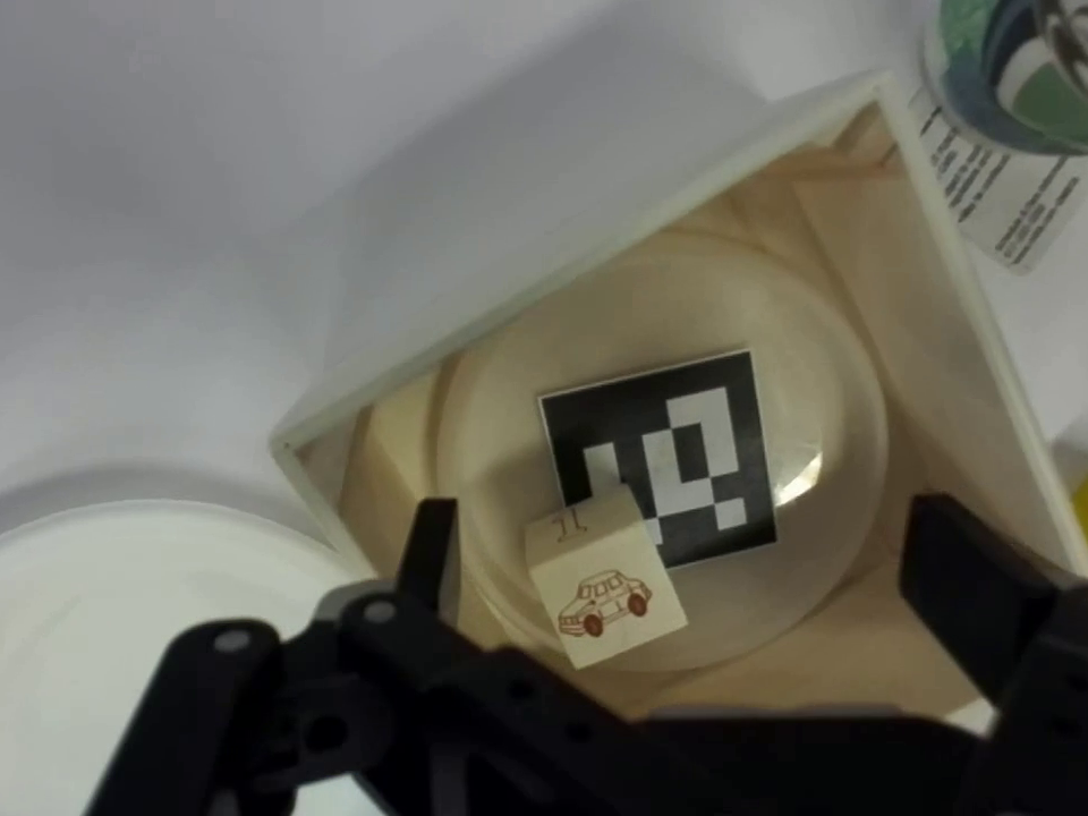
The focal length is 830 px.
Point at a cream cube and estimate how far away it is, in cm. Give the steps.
Location: (610, 601)
Endpoints: (570, 507), (630, 649)
Span in pixels = √((630 - 570)² + (649 - 507)²) = 154 px
Actual span ≈ 3.8 cm
Distance from the camera = focal length · actual span / span in pixels = 830 · 3.8 / 154 = 20.5 cm
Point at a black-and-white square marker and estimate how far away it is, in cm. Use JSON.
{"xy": [660, 453], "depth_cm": 21.0}
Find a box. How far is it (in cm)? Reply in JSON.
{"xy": [892, 266], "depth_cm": 18.4}
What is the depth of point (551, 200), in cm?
19.9
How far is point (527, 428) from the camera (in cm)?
20.8
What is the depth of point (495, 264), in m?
0.20
